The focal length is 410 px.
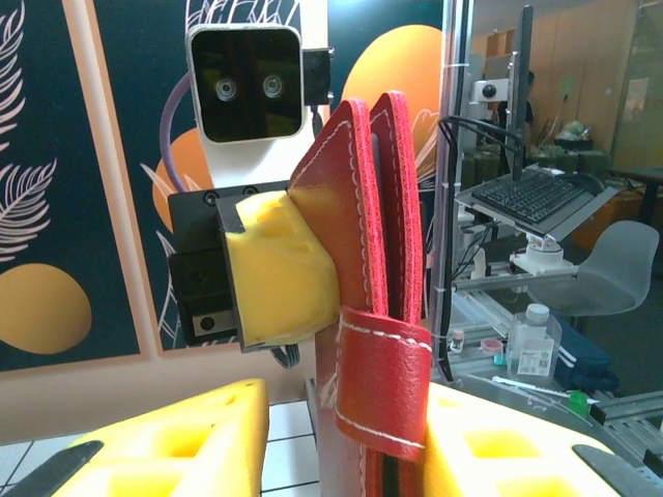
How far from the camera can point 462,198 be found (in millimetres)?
754

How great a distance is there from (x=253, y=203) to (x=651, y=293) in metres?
3.653

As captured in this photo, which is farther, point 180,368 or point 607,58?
point 607,58

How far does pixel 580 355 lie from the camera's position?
794 mm

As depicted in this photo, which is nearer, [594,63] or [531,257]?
[531,257]

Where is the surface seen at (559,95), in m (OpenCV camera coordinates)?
(2.103, -1.415, 3.703)

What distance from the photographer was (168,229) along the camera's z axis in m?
0.730

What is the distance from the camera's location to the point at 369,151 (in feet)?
0.260

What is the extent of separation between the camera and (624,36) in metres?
3.338

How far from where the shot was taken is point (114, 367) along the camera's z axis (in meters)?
0.794

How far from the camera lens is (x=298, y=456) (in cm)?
69.1

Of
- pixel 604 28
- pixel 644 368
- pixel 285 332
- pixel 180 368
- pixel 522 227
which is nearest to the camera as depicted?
pixel 285 332

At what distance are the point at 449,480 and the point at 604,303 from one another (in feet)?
5.357

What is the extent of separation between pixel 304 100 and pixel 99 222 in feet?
2.159

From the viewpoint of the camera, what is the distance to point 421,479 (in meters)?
0.078

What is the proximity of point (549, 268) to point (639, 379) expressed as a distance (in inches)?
49.71

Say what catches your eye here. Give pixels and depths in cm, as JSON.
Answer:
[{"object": "card holder", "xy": [363, 259], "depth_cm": 8.2}]

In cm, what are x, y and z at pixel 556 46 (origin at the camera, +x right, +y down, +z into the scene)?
(200.6, -180.7, 357.8)
